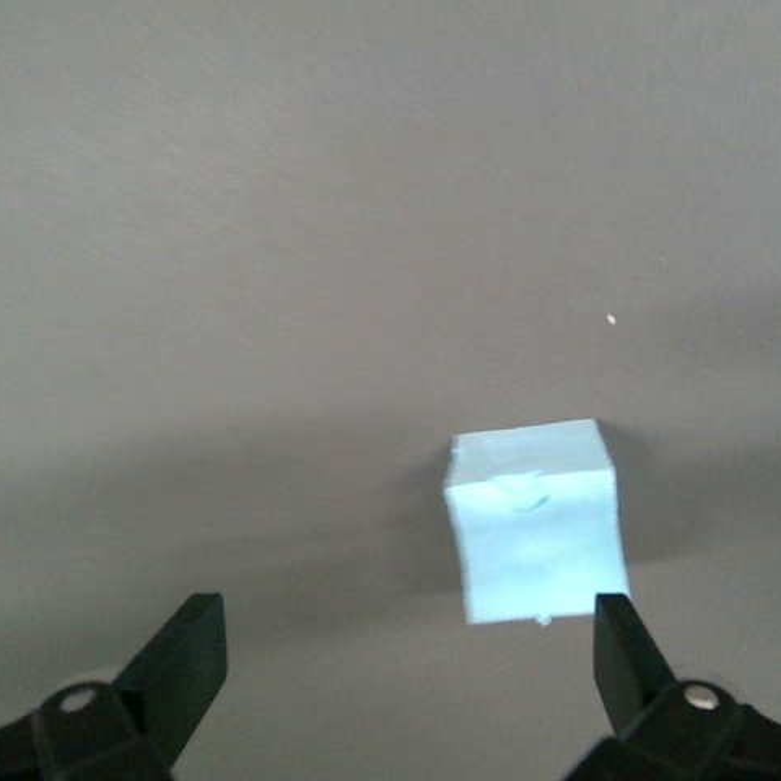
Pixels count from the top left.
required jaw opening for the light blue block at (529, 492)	60 mm
